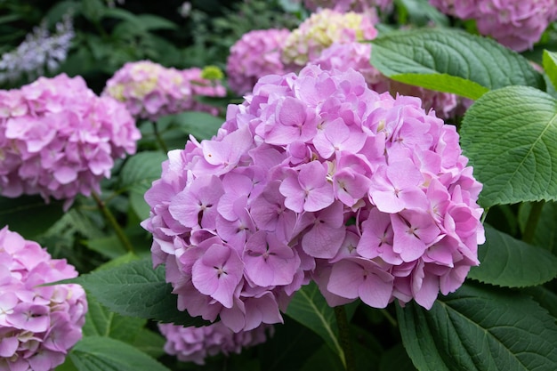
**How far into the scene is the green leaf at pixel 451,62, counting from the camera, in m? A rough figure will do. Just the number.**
0.64

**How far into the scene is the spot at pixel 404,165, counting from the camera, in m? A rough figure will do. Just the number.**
0.46

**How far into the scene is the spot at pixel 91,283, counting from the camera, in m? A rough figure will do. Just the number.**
0.53

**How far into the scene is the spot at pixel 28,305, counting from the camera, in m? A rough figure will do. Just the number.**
0.57

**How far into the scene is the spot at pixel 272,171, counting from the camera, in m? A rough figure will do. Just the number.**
0.46

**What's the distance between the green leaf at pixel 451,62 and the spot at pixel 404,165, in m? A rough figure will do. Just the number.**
0.20

